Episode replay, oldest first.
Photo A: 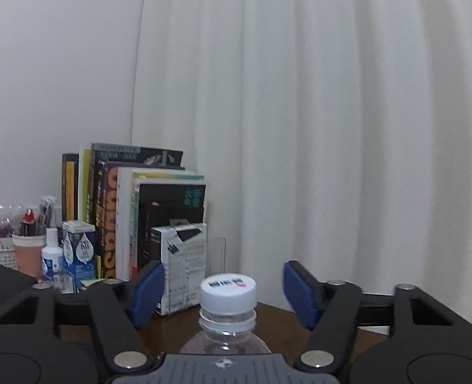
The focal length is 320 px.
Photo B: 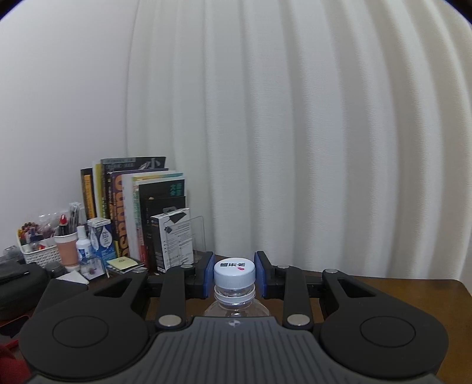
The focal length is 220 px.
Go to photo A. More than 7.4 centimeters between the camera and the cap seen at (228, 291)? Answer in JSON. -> {"answer": true}
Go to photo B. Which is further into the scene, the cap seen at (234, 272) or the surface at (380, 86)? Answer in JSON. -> {"answer": "surface at (380, 86)"}
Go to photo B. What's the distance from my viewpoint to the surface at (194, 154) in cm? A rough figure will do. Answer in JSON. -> {"answer_cm": 65}
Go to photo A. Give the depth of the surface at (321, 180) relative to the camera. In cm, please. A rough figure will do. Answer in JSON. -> {"answer_cm": 56}
